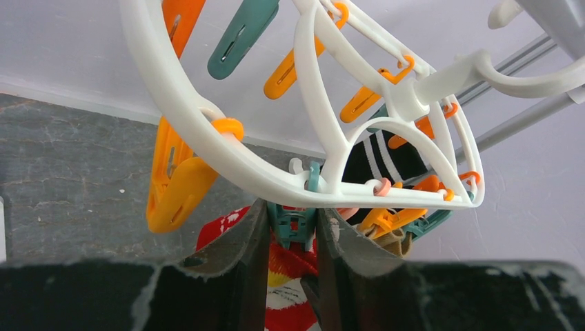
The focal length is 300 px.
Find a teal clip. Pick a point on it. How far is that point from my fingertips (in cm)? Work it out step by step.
Where the fingertips would meet: at (293, 203), depth ≈ 14.9 cm
Teal clip: at (226, 58), depth ≈ 17.0 cm
Forward = object depth - fingertip depth = 17.0 - 14.9 = 2.1 cm
Right of the fingertips ≈ -3.8 cm
Down from the fingertips ≈ -8.0 cm
Straight-line distance = √(forward² + right² + down²) = √(2.1² + (-3.8)² + (-8.0)²) = 9.1 cm
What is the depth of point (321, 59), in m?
0.566
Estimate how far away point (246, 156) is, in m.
0.094
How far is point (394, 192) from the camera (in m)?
0.147
